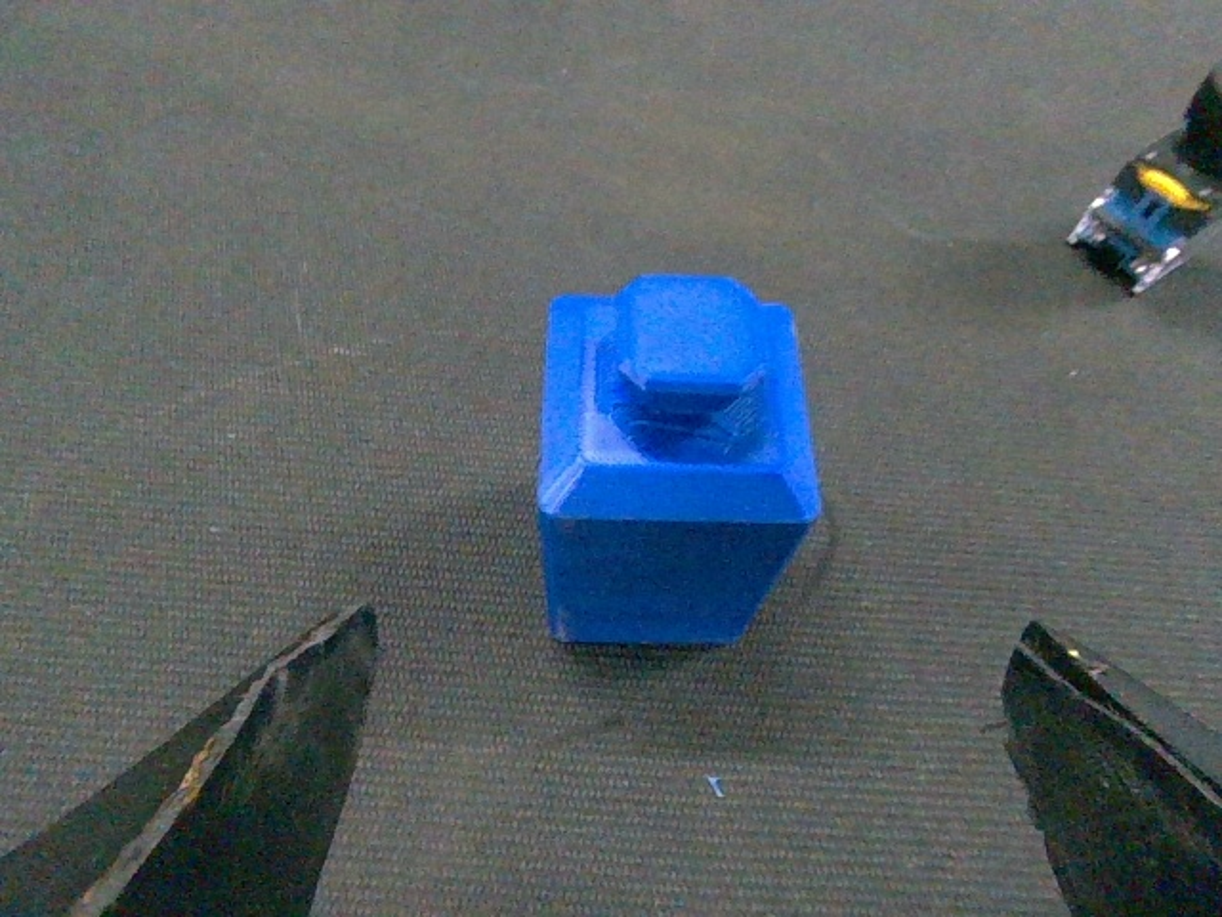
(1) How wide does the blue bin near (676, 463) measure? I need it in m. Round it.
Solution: Approximately 0.04 meters
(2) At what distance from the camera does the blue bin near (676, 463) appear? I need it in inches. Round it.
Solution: Approximately 5 inches
